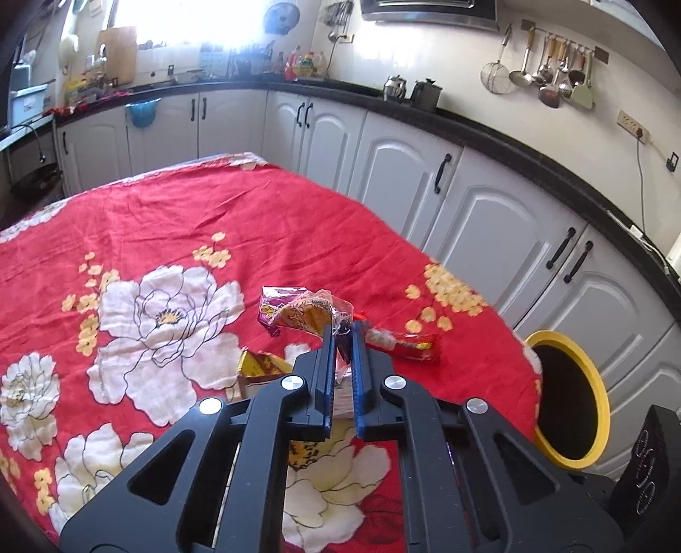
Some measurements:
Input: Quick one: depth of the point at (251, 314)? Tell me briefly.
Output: I'd estimate 22.4 cm.
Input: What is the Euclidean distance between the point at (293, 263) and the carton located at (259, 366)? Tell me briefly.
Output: 15.8 cm
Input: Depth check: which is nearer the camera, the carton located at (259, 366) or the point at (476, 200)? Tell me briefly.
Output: Pretty sure it's the carton located at (259, 366).
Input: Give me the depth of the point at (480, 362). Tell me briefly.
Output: That's 23.4 cm.
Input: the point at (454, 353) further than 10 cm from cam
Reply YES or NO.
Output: YES
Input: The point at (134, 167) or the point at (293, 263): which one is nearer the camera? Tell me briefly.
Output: That's the point at (293, 263).
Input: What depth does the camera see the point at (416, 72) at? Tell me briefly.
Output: About 109.6 cm.
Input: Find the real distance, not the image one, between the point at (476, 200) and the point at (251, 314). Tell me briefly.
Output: About 65.7 cm.
